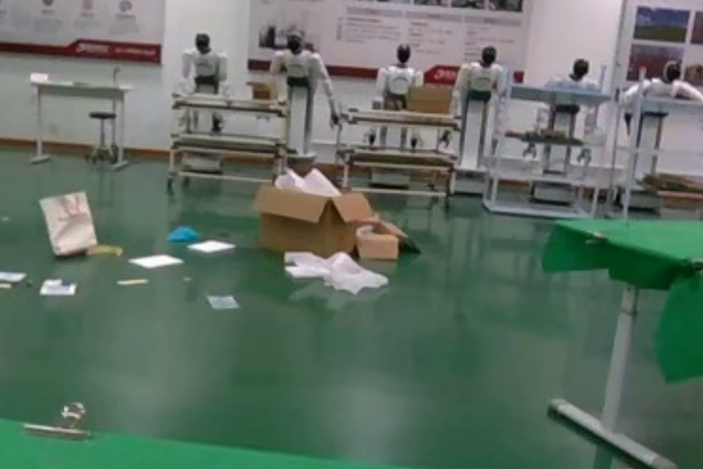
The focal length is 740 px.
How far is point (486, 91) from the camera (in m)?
6.353
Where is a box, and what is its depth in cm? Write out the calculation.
Position in the image: (299, 222)
Opposite edges: (262, 218), (356, 226)
Size in the image = √((356 − 262)² + (226 − 218)²) = 94 px
True size ≈ 58.4 cm
Depth = focal length × true size / size in the image = 740 × 58.4 / 94 = 459.7 cm
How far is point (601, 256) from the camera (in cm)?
207.4
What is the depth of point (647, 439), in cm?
260.1
